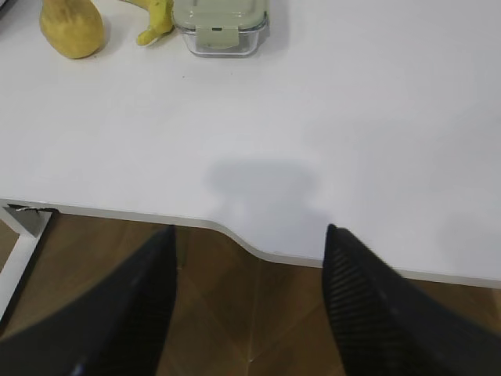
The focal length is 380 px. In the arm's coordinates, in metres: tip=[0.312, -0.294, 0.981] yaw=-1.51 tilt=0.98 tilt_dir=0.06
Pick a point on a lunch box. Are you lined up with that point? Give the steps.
Lunch box: at (222, 30)
Going straight down, the gripper lands at: (245, 348)
Error right in the picture ≈ -0.021 m
Error up in the picture ≈ 0.309 m
Picture right, in the arm's axes = (cos(yaw), sin(yaw)) = (cos(-1.51), sin(-1.51)) = (0.061, -0.998)
Picture up, in the arm's axes = (-sin(yaw), cos(yaw)) = (0.998, 0.061)
Move = error right × picture right + error up × picture up = -0.021 × (0.061, -0.998) + 0.309 × (0.998, 0.061) = (0.307, 0.040) m
Goal = tip + move = (0.312, -0.294) + (0.307, 0.040) = (0.619, -0.254) m
Distance to move = √(0.307² + 0.040²) = 0.310 m
Lined up (within 0.02 m)? 0.310 ≥ 0.02, so no
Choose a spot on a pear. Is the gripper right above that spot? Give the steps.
Pear: at (72, 29)
Going straight down, the gripper lands at: (245, 348)
Error right in the picture ≈ -0.188 m
Error up in the picture ≈ 0.322 m
Picture right, in the arm's axes = (cos(yaw), sin(yaw)) = (cos(-1.51), sin(-1.51)) = (0.061, -0.998)
Picture up, in the arm's axes = (-sin(yaw), cos(yaw)) = (0.998, 0.061)
Move = error right × picture right + error up × picture up = -0.188 × (0.061, -0.998) + 0.322 × (0.998, 0.061) = (0.310, 0.207) m
Goal = tip + move = (0.312, -0.294) + (0.310, 0.207) = (0.622, -0.087) m
Distance to move = √(0.310² + 0.207²) = 0.373 m
Lined up (within 0.02 m)? 0.373 ≥ 0.02, so no
